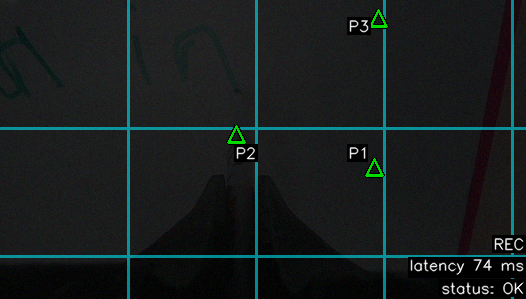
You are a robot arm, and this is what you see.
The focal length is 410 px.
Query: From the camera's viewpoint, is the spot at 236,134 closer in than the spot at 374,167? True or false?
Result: True
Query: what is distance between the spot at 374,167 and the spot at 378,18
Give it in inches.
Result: About 3.2 inches
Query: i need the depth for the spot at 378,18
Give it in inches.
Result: About 6.3 inches
